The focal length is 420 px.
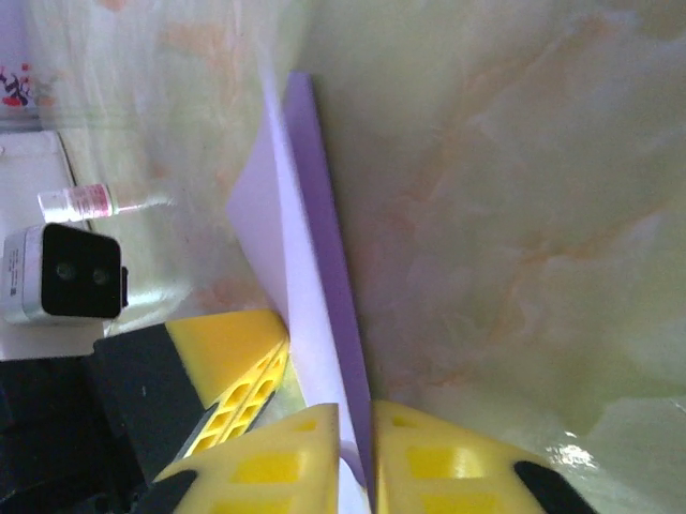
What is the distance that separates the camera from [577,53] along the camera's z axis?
67mm

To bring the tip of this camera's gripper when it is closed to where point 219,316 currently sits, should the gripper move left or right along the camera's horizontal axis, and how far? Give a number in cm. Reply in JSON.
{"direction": "left", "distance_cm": 4.9}

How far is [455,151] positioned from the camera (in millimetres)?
89

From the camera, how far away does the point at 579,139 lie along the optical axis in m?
0.07

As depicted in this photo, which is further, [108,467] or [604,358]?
[108,467]

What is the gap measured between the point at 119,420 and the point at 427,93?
150mm

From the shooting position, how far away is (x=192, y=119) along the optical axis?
0.628 ft

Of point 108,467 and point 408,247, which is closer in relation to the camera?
point 408,247

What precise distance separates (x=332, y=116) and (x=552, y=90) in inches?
2.40

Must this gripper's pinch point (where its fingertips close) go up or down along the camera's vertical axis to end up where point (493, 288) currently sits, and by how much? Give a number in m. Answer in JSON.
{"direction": "up", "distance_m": 0.030}

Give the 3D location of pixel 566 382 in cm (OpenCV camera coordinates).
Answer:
(4.4, 2.5, 8.2)

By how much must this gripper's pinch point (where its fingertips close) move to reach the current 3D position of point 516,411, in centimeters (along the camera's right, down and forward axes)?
(3.6, -0.2, 0.0)

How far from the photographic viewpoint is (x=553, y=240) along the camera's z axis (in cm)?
7.7

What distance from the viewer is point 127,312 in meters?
0.45

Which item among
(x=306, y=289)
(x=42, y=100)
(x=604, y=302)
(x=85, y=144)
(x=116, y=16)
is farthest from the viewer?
(x=42, y=100)

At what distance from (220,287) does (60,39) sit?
13.08 inches

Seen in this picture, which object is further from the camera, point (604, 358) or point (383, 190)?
point (383, 190)

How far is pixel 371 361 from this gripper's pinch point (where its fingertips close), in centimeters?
3.8

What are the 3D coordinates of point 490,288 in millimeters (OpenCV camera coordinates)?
(31, 7, 91)

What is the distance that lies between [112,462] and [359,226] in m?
0.13

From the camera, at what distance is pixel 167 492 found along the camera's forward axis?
59 mm

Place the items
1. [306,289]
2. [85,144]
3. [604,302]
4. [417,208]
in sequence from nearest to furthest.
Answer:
[604,302] < [417,208] < [306,289] < [85,144]

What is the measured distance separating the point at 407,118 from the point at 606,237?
0.05 meters

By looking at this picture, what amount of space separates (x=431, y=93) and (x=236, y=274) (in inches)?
5.24

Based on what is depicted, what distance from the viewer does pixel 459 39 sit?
0.270ft

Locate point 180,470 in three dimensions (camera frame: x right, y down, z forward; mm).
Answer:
(-26, 33, 64)

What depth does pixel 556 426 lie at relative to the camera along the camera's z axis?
86mm
